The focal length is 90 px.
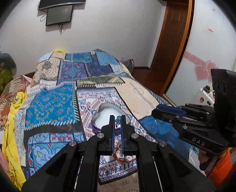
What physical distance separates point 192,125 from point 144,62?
2332mm

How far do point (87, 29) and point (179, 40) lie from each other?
5.682 ft

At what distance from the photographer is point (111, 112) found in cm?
26.1

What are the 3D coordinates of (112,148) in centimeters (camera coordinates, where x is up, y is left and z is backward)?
(-4.7, 0.5, -7.0)

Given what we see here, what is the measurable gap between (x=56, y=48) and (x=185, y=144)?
1.695 m

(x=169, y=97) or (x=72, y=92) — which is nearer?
(x=72, y=92)

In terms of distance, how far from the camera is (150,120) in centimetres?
27.9

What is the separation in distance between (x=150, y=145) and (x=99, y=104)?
10.28 inches

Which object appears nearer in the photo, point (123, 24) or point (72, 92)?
point (72, 92)

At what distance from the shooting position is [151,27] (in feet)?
5.027

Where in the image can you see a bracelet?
[118,120]

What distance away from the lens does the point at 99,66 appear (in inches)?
27.92

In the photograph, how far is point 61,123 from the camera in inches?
8.50

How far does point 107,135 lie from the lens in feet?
0.271

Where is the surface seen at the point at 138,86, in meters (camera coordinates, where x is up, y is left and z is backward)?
(0.043, -0.104, -0.462)

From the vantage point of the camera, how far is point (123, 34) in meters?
1.437

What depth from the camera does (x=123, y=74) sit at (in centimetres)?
68.0

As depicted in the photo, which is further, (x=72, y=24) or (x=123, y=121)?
(x=72, y=24)
